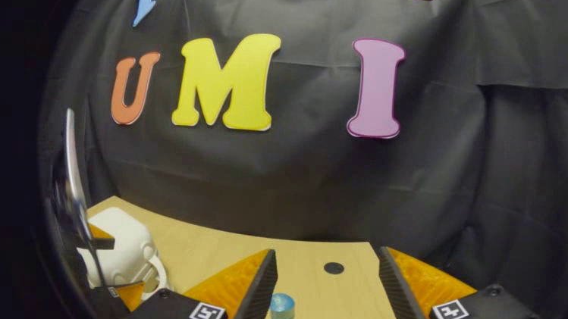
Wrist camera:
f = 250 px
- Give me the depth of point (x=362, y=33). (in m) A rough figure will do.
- 0.66 meters or so.
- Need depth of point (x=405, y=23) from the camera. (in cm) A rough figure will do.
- That's 63 centimeters.
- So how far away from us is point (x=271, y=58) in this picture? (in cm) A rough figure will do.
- That's 69 centimeters.
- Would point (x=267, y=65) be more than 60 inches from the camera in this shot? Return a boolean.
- False
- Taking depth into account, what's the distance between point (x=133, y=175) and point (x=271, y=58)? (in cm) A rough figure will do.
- Around 67 centimeters, point to point.
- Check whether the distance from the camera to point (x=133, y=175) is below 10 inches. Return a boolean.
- False
